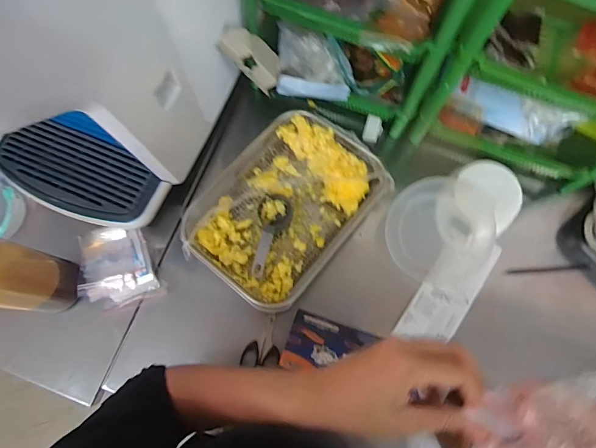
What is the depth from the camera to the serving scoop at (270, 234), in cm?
60.4
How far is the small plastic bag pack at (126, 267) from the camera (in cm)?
59.5
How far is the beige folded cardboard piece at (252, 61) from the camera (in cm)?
57.6
